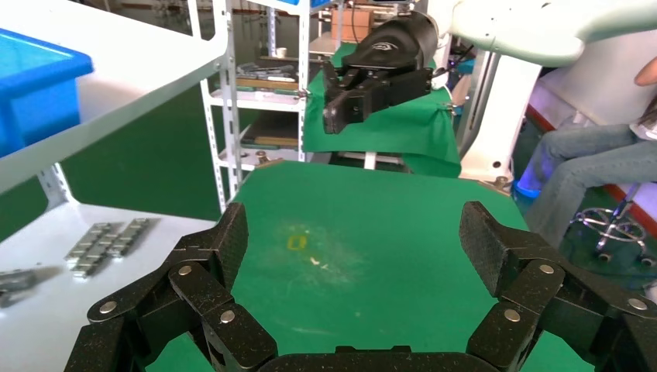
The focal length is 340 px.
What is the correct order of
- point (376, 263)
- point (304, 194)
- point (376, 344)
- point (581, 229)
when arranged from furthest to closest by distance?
point (581, 229) → point (304, 194) → point (376, 263) → point (376, 344)

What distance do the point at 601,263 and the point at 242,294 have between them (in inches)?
82.90

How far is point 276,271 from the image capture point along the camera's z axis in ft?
1.812

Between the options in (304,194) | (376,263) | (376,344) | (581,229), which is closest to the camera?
(376,344)

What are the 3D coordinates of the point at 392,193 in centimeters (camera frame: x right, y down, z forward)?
(14.2, 0.7, 76.0)

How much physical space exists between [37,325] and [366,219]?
0.629 m

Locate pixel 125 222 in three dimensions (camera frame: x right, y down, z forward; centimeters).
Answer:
(-50.7, 8.2, 83.4)

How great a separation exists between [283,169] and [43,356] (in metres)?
0.557

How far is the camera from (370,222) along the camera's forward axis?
0.673m

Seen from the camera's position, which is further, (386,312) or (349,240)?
(349,240)

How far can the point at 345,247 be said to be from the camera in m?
0.608

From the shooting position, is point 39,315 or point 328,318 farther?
point 39,315

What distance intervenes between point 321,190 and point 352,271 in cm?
24.3

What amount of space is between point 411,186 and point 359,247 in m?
0.250

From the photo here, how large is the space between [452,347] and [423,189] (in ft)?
1.283

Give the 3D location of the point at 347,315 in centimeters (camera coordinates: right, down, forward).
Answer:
(2.6, 18.2, 48.8)

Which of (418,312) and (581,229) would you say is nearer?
(418,312)

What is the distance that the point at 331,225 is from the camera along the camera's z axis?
2.159 feet

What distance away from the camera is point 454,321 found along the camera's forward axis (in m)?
0.489

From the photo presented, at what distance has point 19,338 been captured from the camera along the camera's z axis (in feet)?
1.898

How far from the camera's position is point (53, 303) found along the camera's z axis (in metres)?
0.635

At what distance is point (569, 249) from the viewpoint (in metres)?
1.918

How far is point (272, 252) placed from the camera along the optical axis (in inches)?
23.15
